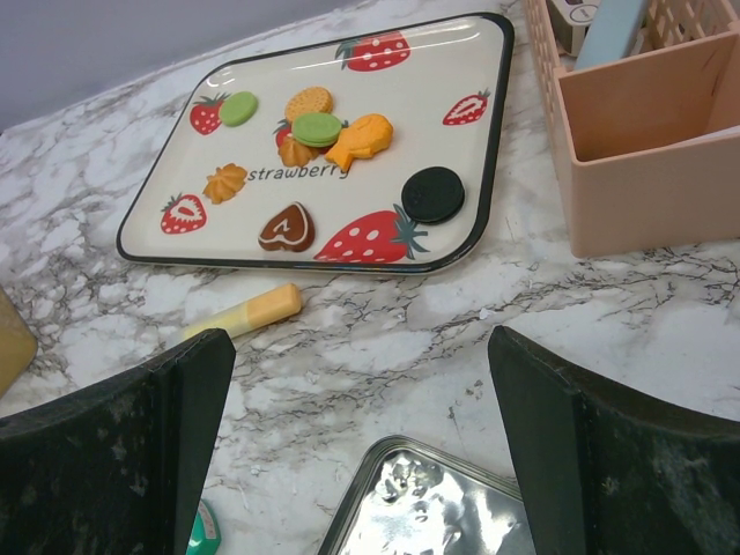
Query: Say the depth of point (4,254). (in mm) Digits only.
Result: 532
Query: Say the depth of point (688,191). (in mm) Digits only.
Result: 221
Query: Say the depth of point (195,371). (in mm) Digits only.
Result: 120
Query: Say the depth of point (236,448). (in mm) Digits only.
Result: 304
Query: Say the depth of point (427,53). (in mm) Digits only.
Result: 420
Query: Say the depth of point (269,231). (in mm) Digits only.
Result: 370
